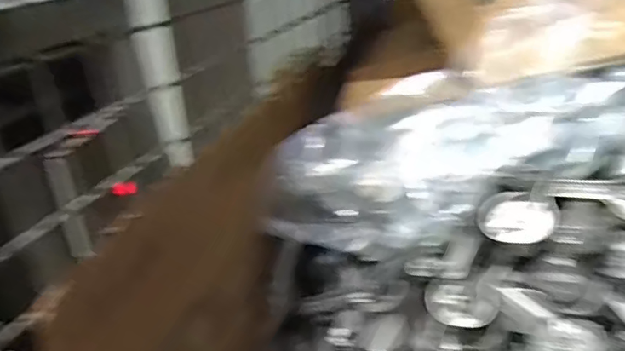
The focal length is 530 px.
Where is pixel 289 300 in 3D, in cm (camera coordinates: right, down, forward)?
(-2.8, 15.1, 63.8)

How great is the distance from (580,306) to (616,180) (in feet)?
0.432

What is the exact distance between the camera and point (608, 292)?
0.521m

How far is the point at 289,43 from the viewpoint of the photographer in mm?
714

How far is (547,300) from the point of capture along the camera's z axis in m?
0.560

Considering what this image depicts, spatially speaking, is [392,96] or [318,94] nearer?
[392,96]

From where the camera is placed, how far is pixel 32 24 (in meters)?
0.601

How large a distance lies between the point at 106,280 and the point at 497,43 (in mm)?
500

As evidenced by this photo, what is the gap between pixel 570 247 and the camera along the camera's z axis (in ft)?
1.665

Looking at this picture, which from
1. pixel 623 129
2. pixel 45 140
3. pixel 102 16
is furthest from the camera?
pixel 102 16

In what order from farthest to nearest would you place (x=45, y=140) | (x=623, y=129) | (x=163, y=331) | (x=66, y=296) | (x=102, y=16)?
(x=102, y=16)
(x=623, y=129)
(x=163, y=331)
(x=45, y=140)
(x=66, y=296)

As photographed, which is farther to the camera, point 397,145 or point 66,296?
point 397,145

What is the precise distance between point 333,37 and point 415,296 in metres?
0.435

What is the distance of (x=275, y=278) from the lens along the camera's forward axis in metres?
0.616

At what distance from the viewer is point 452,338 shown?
2.121ft

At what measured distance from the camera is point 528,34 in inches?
24.43

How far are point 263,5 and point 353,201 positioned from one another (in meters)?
0.266

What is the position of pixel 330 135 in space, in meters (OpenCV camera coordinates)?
(0.020, -0.044, 0.575)

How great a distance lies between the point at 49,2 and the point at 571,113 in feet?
1.985

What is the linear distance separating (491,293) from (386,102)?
24.0cm

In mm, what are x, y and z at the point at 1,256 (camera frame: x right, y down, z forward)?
(-192, 50, 325)

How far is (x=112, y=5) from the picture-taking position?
887mm

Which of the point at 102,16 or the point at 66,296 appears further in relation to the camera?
the point at 102,16
